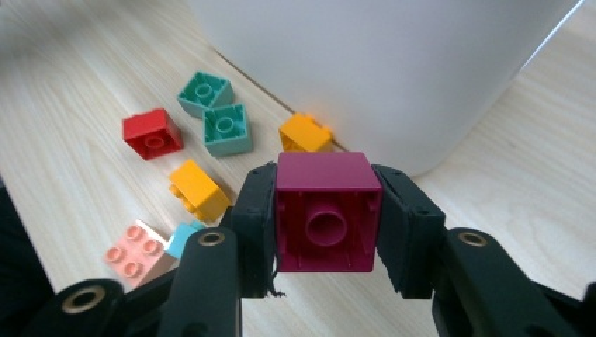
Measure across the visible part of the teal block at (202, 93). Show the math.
Actual span ≈ 4.1 cm
Edge pixels: (181, 103), (228, 81)
Span in pixels = sqrt((228 - 181)^2 + (103 - 81)^2) = 52 px
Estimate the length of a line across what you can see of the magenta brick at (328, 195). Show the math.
Actual span ≈ 4.0 cm
Edge pixels: (328, 153), (328, 270)
Span in pixels = 270 - 153 = 117 px
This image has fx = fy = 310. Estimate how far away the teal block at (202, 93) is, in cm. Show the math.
Distance from the camera = focal length * actual span / span in pixels = 310 * 4.1 / 52 = 24.4 cm
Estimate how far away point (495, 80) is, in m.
0.123
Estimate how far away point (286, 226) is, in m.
0.092
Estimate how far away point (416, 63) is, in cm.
11.7
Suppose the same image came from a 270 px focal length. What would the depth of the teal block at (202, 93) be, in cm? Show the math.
Distance from the camera = focal length * actual span / span in pixels = 270 * 4.1 / 52 = 21.3 cm
